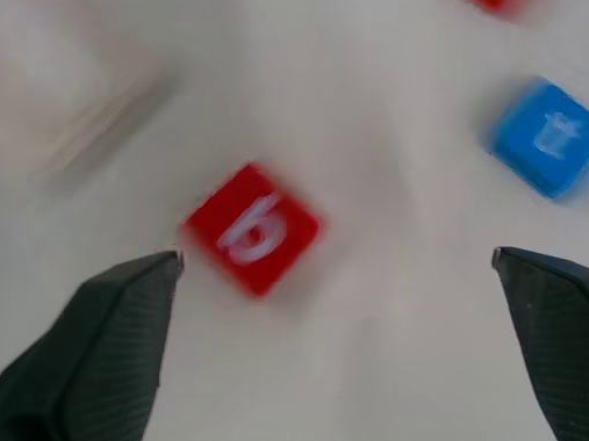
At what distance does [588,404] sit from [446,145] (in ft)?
0.428

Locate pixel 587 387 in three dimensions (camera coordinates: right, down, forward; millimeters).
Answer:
(46, 26, 69)

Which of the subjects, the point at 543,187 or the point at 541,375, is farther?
the point at 543,187

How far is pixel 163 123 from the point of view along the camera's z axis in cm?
19.0

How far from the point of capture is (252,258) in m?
0.146

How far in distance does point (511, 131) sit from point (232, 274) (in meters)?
0.113

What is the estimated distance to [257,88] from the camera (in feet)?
0.641

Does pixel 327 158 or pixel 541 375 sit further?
pixel 327 158

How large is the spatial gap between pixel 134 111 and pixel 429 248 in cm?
13.0

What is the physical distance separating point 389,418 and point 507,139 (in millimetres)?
108

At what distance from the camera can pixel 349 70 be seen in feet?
0.644

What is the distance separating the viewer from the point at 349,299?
0.167 m

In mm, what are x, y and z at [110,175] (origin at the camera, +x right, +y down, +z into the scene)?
(-72, -18, 184)

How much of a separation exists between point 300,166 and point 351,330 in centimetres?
6.7

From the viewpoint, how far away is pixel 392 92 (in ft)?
0.631

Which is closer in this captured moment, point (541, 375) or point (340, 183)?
point (541, 375)

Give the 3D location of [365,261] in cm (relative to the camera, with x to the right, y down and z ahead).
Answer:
(2.7, 1.6, 17.1)

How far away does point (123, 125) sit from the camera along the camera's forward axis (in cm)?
18.9

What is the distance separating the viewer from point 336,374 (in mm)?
160

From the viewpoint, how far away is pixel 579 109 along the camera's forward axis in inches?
6.54

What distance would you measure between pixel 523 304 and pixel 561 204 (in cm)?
10.2
